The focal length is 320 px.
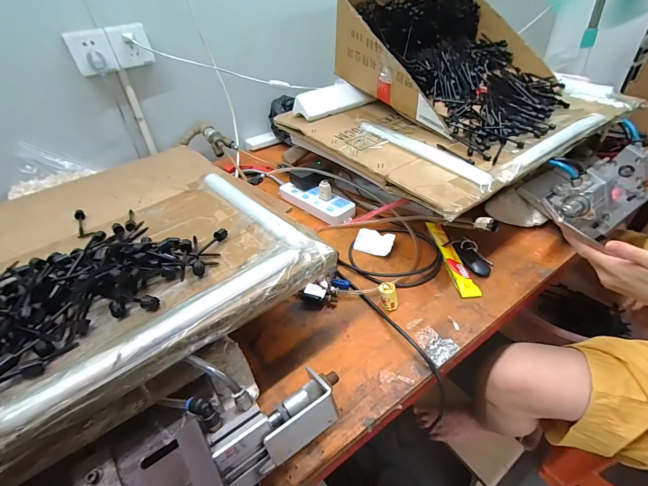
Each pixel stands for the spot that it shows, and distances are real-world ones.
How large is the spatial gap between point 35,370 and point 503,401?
62.1 centimetres

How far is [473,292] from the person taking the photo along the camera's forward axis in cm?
50.8

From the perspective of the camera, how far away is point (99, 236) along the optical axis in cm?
47.2

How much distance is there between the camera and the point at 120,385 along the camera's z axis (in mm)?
293

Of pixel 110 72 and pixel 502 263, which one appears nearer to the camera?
pixel 502 263

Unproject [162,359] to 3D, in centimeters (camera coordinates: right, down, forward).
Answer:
(-16.0, 11.5, 31.2)

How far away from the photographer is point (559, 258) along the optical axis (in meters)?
0.564

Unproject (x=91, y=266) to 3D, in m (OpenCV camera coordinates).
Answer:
(-0.284, 0.028, 0.385)

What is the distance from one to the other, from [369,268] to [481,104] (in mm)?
452

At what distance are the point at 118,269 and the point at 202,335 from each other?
5.24 inches

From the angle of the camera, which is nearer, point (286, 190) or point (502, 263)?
point (502, 263)

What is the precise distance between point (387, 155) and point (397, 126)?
0.145m

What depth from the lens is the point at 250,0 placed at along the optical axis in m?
0.930

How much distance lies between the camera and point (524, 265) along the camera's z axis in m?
0.553

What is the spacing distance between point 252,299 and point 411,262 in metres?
0.327

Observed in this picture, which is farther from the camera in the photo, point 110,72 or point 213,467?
point 110,72

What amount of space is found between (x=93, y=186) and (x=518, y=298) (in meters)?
0.829

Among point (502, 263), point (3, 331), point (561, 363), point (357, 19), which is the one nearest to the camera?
point (3, 331)

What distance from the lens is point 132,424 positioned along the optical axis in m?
0.339

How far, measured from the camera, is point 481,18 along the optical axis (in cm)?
90.6

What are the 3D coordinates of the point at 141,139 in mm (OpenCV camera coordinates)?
(-522, -297, 902)

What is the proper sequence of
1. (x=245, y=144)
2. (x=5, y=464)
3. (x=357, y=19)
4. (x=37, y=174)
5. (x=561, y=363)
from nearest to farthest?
1. (x=5, y=464)
2. (x=561, y=363)
3. (x=357, y=19)
4. (x=37, y=174)
5. (x=245, y=144)

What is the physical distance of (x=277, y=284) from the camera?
371 millimetres
